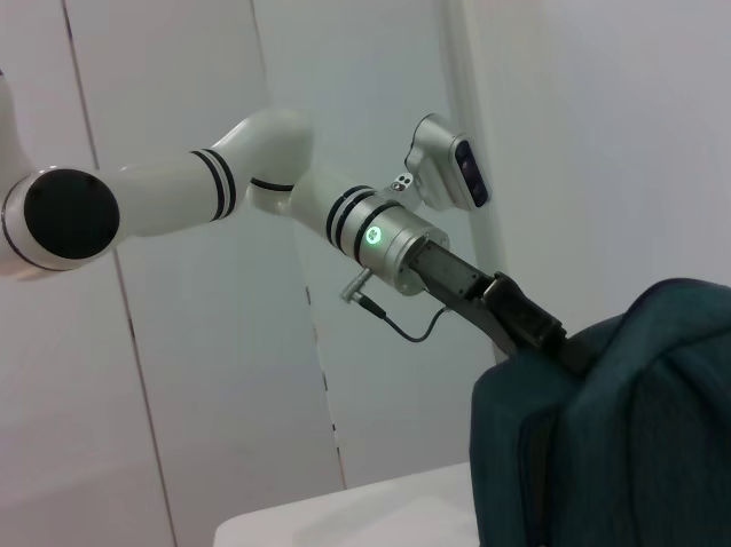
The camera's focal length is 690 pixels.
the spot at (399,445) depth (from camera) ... 1.53 m.
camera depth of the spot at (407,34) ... 1.44 m.
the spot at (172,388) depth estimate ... 1.52 m.
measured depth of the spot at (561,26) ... 0.99 m.
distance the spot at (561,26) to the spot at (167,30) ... 0.89 m.
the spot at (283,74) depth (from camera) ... 1.49 m.
